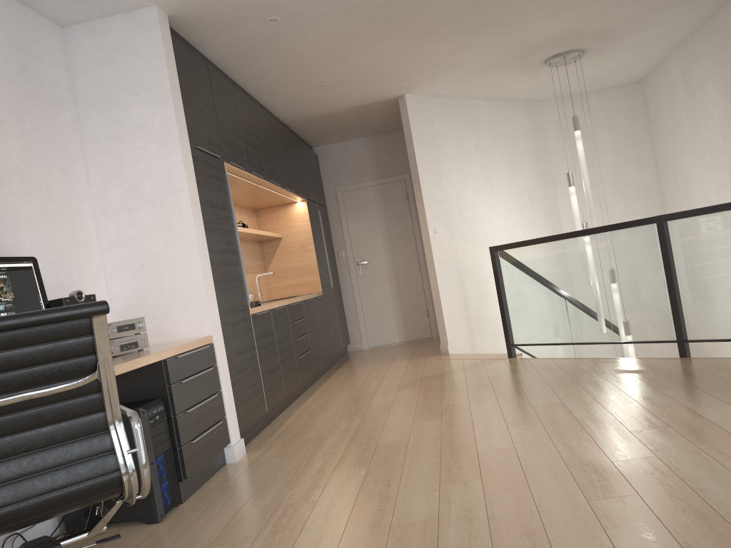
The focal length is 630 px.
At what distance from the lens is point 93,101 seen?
3747 millimetres

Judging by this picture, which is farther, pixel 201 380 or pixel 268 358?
pixel 268 358

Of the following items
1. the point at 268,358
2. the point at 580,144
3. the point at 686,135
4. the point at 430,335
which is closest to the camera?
the point at 268,358

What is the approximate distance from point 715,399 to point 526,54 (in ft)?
12.3

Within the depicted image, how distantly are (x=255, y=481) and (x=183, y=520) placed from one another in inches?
18.5

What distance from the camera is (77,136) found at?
373 cm

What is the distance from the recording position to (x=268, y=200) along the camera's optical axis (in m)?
6.50

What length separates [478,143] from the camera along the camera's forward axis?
23.2 ft

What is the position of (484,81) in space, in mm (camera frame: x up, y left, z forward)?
(1981, -1224, 6519)

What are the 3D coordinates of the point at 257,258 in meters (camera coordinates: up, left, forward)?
(0.17, 1.17, 6.84)

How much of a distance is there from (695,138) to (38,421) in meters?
6.62

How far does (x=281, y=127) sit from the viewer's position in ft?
21.0

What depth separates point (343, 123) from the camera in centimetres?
725

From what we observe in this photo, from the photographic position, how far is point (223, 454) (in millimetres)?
3657

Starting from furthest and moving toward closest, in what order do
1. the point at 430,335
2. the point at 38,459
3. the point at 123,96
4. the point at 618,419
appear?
the point at 430,335
the point at 123,96
the point at 618,419
the point at 38,459

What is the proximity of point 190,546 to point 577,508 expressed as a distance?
1.49 m

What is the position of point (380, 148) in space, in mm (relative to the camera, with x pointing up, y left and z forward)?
(1607, -197, 8121)

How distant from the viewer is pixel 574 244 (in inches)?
196

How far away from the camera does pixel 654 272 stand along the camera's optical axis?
450cm

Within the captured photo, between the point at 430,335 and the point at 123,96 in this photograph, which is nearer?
the point at 123,96

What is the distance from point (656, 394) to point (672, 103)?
4.51m

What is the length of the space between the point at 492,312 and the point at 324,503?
4.52 m

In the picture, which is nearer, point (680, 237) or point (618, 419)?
point (618, 419)
